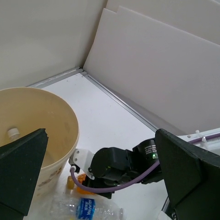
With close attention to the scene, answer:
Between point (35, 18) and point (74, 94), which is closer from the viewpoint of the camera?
point (35, 18)

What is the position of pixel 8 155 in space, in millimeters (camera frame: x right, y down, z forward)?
(-53, 24, 92)

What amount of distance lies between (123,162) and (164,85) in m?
0.598

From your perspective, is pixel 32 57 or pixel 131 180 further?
pixel 32 57

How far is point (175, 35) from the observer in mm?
762

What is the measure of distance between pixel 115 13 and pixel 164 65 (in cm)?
34.5

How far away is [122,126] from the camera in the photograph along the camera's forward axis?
0.830 m

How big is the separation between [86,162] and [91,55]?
2.440 feet

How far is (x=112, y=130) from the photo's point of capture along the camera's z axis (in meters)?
0.791

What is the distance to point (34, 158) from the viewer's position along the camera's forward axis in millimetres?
124

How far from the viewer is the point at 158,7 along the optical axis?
29.82 inches

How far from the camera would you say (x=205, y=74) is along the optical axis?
754 mm

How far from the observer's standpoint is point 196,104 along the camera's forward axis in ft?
2.674

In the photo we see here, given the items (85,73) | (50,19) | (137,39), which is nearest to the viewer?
(50,19)

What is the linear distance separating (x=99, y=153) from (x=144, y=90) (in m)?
0.615

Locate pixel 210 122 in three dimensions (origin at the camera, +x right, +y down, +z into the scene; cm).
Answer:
(45.4, 5.7, 81.2)

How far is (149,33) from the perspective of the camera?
0.813 m
